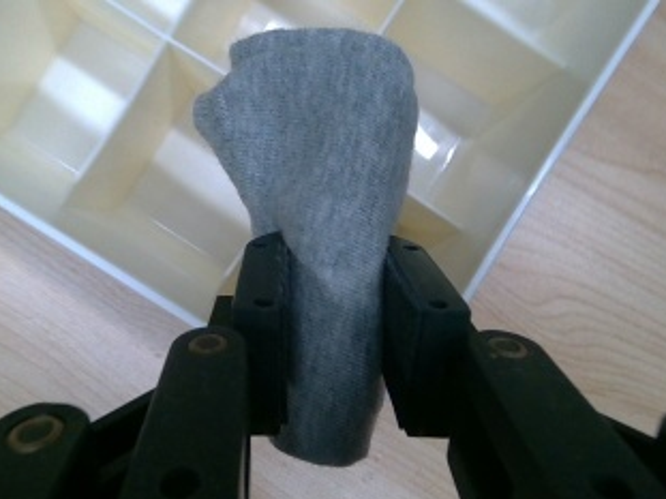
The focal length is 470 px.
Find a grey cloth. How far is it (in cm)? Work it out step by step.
Pixel: (307, 114)
Edge pixels: (306, 31), (306, 459)
Apparent span = 459 − 31 = 428 px
Real span ≈ 8.1 cm
Depth = focal length × real span / apparent span = 470 × 8.1 / 428 = 8.9 cm
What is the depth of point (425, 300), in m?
0.07
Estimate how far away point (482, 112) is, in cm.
20.1
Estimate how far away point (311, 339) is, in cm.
8.6
